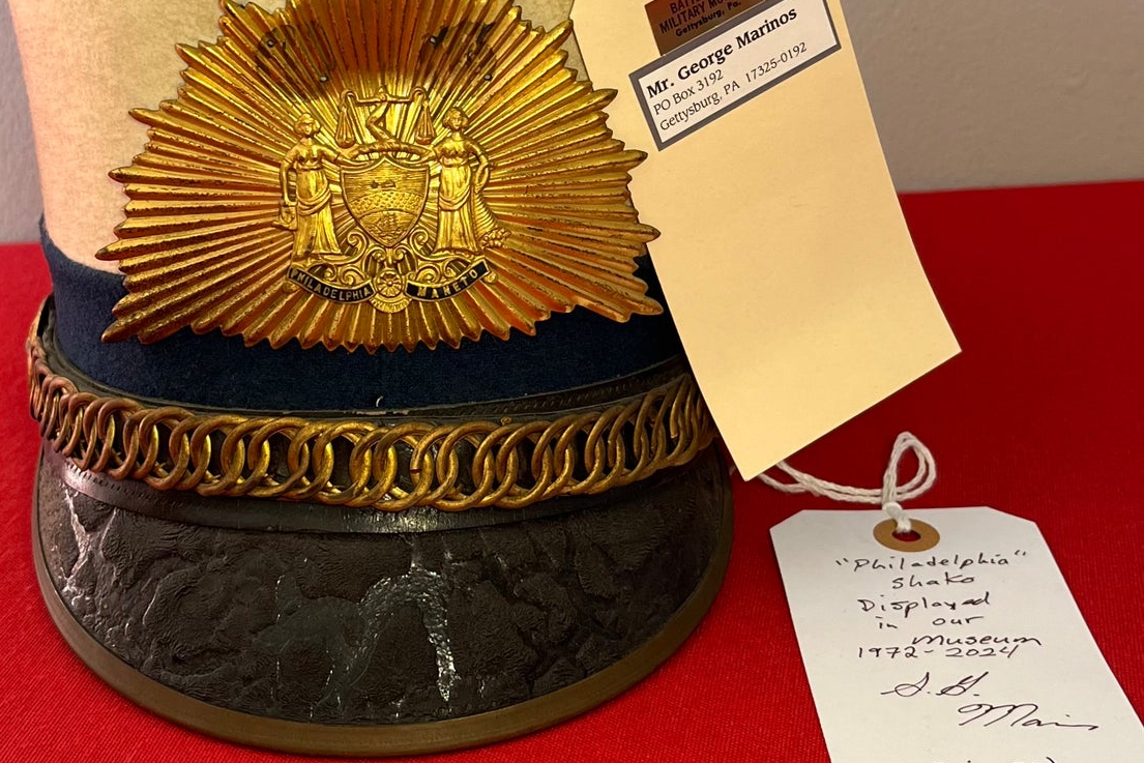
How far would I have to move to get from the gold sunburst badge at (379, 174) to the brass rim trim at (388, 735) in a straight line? 4.5 inches
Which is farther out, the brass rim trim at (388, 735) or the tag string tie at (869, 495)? The tag string tie
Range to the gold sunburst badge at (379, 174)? 16.6 inches
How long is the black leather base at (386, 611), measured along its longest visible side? 5.3 inches
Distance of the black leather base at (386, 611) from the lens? 17.1 inches
